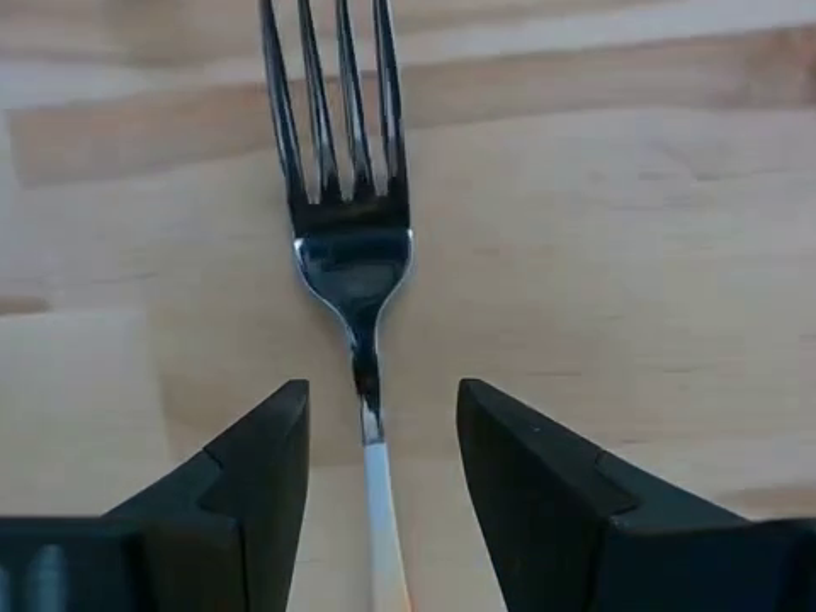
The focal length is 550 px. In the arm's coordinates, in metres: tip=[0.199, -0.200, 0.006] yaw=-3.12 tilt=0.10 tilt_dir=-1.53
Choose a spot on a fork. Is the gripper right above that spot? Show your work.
Fork: pixel (351, 255)
Going straight down, the gripper lands at: (384, 370)
Error right in the image ≈ -0.008 m
Error up in the image ≈ 0.027 m
Image right, in the arm's axes = (cos(yaw), sin(yaw)) = (cos(-3.12), sin(-3.12)) = (-1.000, -0.022)
Image up, in the arm's axes = (-sin(yaw), cos(yaw)) = (0.022, -1.000)
Move = error right · image right + error up · image up = -0.008 · (-1.000, -0.022) + 0.027 · (0.022, -1.000) = (0.009, -0.027) m
Target = tip + move = (0.199, -0.200) + (0.009, -0.027) = (0.208, -0.227) m
Length of the move = √(0.009² + (-0.027)²) = 0.028 m
Lined up (within 0.02 m)? 0.028 ≥ 0.02, so no
